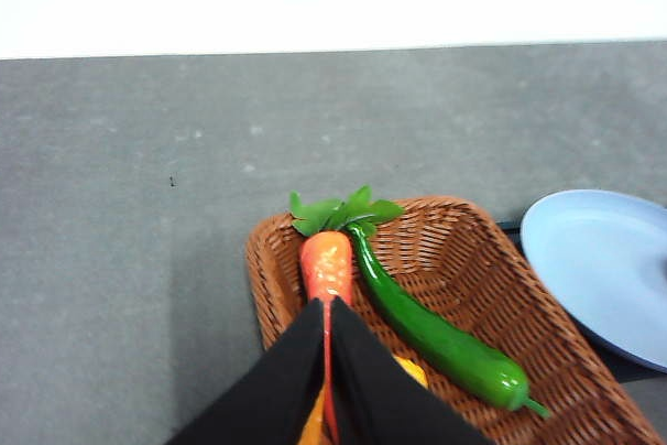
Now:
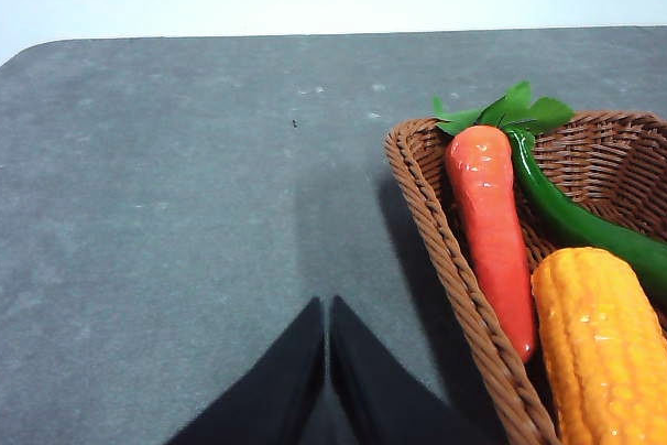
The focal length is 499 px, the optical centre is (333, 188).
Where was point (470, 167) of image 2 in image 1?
[316, 274]
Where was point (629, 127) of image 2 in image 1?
[451, 211]
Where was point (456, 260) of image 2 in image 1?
hidden
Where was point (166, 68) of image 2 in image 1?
[35, 107]
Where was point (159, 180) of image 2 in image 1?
[33, 265]
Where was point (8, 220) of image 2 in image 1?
out of view
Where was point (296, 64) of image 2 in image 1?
[175, 98]
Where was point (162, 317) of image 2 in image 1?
[45, 431]
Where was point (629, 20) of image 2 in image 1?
[487, 40]
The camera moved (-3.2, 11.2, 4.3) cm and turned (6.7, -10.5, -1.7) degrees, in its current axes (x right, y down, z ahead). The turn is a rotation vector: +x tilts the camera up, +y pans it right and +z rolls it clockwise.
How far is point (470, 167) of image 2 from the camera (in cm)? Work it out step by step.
In image 1: (316, 274)
Lens distortion: small
Corrected for the turn = (316, 274) rotated by (-6.7, 10.5, 1.7) degrees = (405, 338)
Disparity in y = 338 - 167 = 171 px
Pixels from centre = 338 - 188 = 150 px
Depth = (focal length * move down - pixels from centre * move ahead) / disparity = (499 * 11.2 - 150 * 4.3) / 171 = (5588.8 - 645) / 171 = 4943.8 / 171 = 28.9 cm
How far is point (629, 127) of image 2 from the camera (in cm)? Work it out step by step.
In image 1: (451, 211)
Lens distortion: small
Corrected for the turn = (451, 211) rotated by (-6.7, 10.5, 1.7) degrees = (554, 279)
Disparity in y = 279 - 127 = 152 px
Pixels from centre = 279 - 188 = 91 px
Depth = (focal length * move down - pixels from centre * move ahead) / disparity = (499 * 11.2 - 91 * 4.3) / 152 = (5588.8 - 391.3) / 152 = 5197.5 / 152 = 34.2 cm
